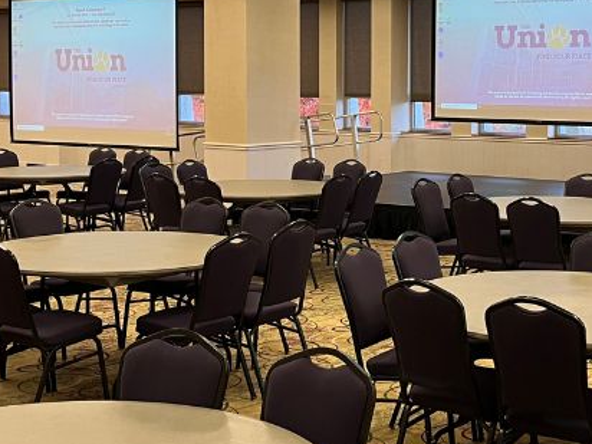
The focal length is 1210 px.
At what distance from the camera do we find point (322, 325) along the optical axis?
8.18 meters

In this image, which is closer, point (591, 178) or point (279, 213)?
point (279, 213)

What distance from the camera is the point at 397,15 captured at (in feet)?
57.3

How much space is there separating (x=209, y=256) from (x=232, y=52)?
8.59 metres

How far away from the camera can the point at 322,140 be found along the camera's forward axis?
1847 cm

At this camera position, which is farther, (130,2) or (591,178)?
(130,2)

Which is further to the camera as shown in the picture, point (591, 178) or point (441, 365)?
point (591, 178)

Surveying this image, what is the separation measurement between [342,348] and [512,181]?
25.2ft

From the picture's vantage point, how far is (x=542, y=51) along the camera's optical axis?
12432 mm

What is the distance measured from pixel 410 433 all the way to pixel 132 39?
956 cm

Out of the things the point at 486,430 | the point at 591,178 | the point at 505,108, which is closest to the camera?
the point at 486,430

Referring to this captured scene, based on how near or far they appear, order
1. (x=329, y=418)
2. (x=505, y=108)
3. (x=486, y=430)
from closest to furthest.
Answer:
(x=329, y=418), (x=486, y=430), (x=505, y=108)

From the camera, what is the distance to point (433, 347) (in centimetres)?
444

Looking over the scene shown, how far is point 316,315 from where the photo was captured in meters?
8.54

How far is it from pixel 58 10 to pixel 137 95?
1640 millimetres

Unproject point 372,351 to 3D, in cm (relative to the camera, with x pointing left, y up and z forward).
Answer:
(-47, -79, 739)

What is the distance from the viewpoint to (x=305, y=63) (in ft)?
62.3

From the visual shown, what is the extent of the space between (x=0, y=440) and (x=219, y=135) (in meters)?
11.2

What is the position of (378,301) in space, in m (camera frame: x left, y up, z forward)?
(-0.37, -0.36, 5.41)

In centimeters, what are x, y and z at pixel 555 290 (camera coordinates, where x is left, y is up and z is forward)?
(-114, -30, 523)

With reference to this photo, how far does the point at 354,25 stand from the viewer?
1831 centimetres

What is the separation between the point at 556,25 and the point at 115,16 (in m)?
5.28

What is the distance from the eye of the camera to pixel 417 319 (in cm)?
444
